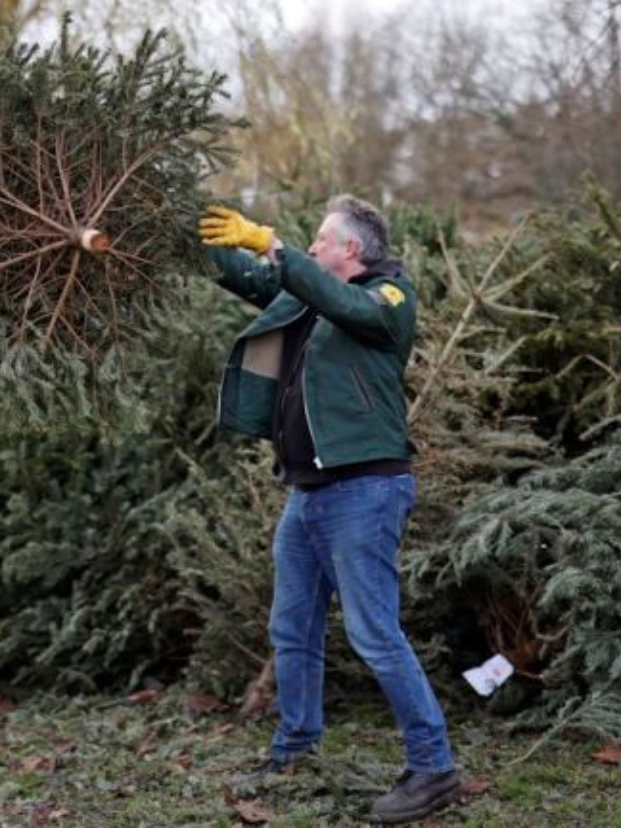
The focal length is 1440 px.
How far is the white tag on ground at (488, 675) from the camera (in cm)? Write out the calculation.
Edge pixels: (471, 688), (507, 658)
Real size ≈ 18.2 cm
Size in pixels = √((507 − 471)² + (688 − 658)²) = 47 px
Distance from the camera = focal length × real size ÷ size in pixels = 1440 × 18.2 ÷ 47 = 557.6 cm
